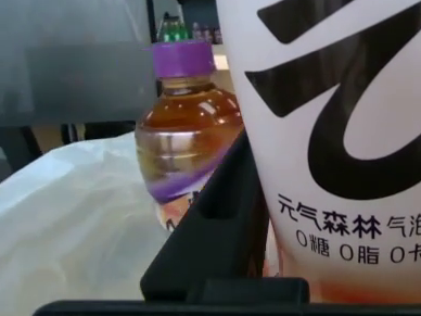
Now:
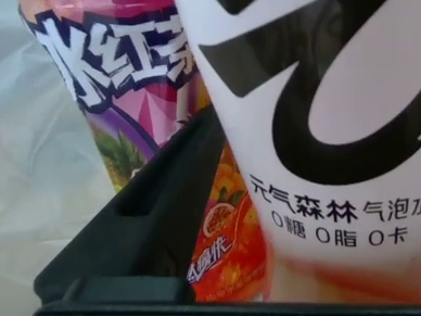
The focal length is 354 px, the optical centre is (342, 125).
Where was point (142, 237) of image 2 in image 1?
on the gripper
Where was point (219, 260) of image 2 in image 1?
out of view
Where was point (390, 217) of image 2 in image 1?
moved
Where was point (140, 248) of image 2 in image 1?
on the gripper
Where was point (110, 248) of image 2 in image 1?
on the gripper
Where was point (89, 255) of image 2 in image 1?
on the gripper
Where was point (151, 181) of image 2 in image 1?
on the gripper
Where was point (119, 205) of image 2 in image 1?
on the gripper
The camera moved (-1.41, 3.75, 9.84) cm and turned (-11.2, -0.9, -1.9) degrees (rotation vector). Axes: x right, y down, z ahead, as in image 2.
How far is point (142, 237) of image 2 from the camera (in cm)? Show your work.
In image 1: it moves with the camera, so can't triangulate
Depth ≈ 7.0 cm
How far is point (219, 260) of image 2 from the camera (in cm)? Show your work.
In image 1: out of view, so can't triangulate
Depth ≈ 13.7 cm
